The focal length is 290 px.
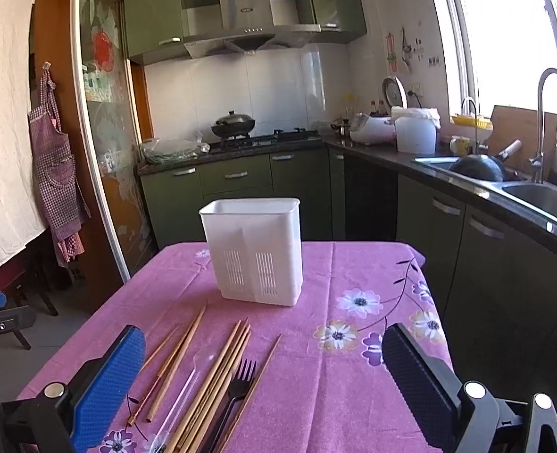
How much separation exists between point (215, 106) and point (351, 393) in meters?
2.313

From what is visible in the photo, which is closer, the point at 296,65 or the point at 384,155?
the point at 384,155

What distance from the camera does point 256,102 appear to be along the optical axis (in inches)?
88.14

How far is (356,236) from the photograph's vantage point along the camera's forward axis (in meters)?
1.668

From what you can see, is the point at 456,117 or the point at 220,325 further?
the point at 456,117

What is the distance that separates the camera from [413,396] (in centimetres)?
7.7

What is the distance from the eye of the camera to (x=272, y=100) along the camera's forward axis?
2.254 m

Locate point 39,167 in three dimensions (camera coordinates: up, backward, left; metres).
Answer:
(0.316, -1.033, 1.142)

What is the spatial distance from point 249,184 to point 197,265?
1.361 meters

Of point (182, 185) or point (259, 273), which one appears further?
point (182, 185)

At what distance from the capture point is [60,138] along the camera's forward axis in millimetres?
1077

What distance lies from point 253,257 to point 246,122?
1.714 m

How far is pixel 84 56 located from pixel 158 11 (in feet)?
2.598

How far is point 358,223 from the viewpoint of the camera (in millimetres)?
1605

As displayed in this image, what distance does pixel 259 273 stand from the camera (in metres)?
0.438

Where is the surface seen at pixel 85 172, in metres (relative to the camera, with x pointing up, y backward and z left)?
(0.286, -1.183, 0.936)

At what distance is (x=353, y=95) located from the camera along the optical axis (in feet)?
7.462

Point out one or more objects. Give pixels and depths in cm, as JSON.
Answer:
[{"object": "black plastic fork", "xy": [238, 388], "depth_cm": 30.3}]
